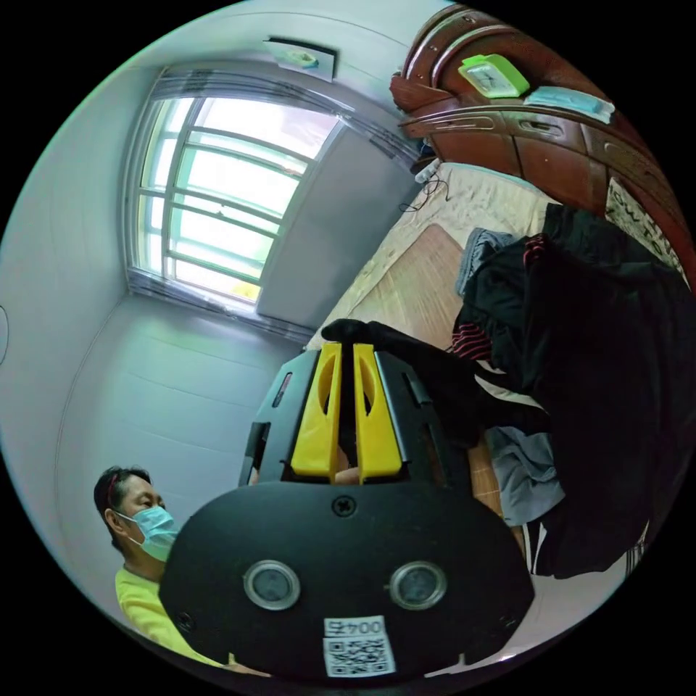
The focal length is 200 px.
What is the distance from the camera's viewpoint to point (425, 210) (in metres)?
0.810

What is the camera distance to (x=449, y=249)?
641 mm

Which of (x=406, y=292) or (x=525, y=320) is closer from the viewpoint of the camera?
(x=525, y=320)

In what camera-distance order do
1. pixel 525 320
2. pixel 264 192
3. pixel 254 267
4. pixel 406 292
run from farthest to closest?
pixel 254 267
pixel 264 192
pixel 406 292
pixel 525 320

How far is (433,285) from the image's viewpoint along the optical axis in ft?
2.237

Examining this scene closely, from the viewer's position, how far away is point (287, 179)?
126.2cm

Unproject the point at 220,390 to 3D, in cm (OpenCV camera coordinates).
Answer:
(-133.1, 38.6, 183.9)

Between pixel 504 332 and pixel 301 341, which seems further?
pixel 301 341

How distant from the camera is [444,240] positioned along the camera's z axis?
673 mm

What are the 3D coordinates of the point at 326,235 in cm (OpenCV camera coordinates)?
(-19.1, -104.2, 162.2)

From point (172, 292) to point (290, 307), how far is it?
1480 millimetres

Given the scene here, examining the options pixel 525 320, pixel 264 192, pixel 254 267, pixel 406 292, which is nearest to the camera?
pixel 525 320

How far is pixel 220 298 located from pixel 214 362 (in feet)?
2.666

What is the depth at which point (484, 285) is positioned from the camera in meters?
0.389

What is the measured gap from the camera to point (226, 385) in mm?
1911

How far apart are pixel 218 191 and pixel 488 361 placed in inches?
87.77

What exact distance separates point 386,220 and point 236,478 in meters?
2.654

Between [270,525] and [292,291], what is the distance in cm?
224.0

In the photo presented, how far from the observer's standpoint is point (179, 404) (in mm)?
1523

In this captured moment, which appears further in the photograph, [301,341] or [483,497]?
[301,341]

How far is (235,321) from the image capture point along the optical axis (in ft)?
7.442

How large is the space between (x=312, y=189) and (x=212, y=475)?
258.3 centimetres

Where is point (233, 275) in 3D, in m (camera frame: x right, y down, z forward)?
(-1.245, -0.836, 1.894)
